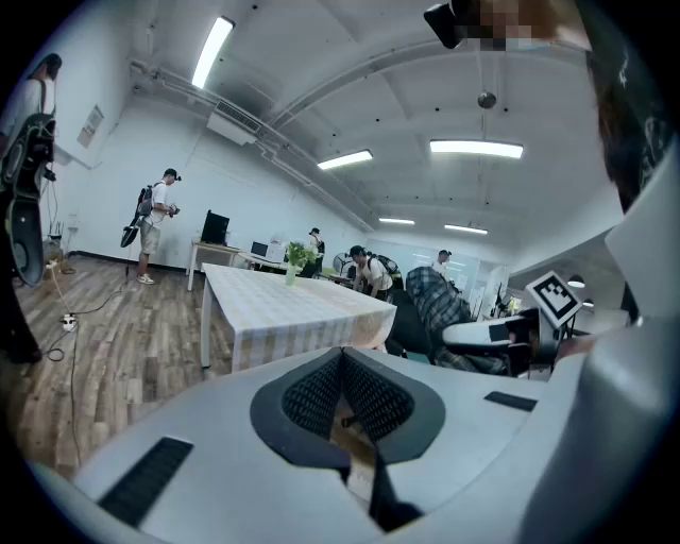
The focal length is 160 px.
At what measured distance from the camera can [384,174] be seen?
12.095 feet

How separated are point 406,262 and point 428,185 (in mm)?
2541

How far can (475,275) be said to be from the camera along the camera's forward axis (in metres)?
4.09

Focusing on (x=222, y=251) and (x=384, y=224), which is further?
(x=384, y=224)

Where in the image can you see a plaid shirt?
(434,302)

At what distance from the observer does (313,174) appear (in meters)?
3.64

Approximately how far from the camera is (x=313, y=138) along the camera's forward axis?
287.6cm

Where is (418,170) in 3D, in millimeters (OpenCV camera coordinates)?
(1735, -2288, 3078)

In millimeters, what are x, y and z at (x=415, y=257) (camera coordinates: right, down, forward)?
(2487, -460, 5050)

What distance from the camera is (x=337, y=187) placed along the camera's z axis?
431.3 centimetres

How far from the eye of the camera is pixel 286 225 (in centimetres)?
378.8

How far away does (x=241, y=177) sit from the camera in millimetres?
2727

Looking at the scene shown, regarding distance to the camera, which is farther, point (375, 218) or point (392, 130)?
point (375, 218)

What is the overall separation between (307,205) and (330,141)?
170.5 cm

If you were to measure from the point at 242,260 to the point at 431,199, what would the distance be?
5186mm

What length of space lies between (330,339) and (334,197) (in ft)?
14.39

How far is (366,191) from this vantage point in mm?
4923

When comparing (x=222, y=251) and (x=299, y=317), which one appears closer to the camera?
(x=299, y=317)
